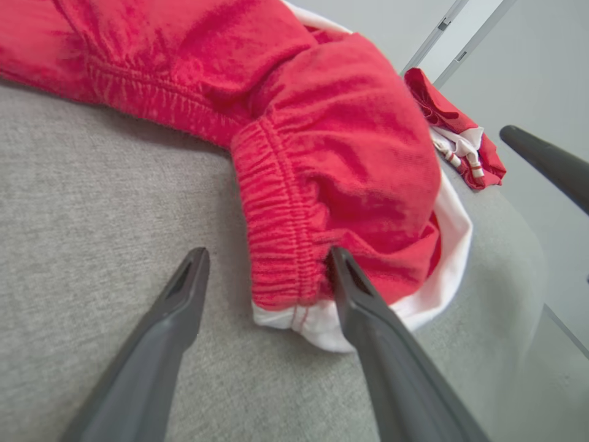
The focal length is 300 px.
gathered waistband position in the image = <275, 245>
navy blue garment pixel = Navy blue garment not found
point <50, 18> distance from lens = 4.7 inches
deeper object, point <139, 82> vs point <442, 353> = Point <442, 353>
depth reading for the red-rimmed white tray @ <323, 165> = Not found
